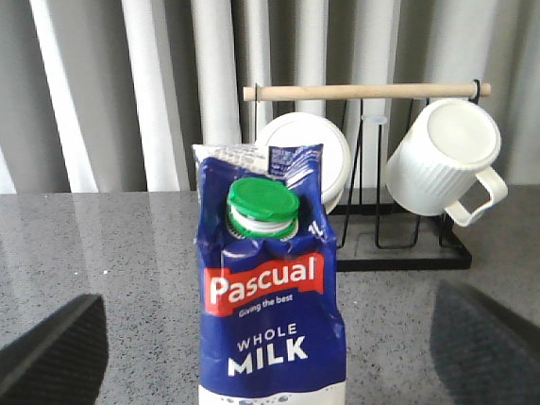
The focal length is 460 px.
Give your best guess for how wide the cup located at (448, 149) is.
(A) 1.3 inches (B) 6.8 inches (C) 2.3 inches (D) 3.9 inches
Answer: (D)
